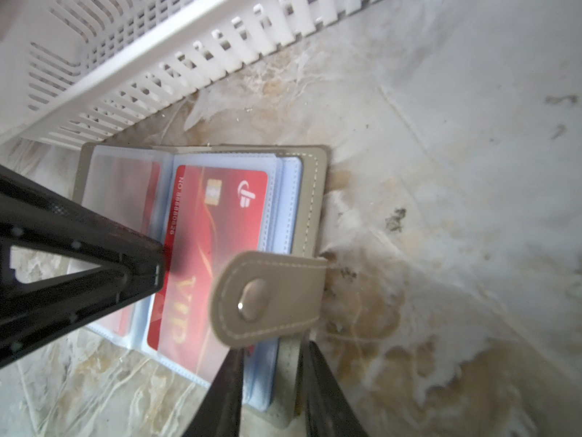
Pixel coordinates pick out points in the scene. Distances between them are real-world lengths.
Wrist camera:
[INFO] dist the point at x=208, y=373 to the point at x=79, y=350: 10.5 cm
[INFO] measured depth of the point at x=208, y=373: 10.3 cm
[INFO] depth at the point at x=536, y=97: 8.4 cm
